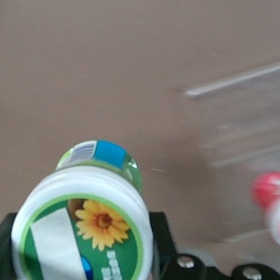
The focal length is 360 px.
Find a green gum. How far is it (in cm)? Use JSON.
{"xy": [82, 251], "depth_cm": 13.2}
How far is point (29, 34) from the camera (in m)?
0.504
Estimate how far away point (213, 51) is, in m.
0.491
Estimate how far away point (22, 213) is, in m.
0.132
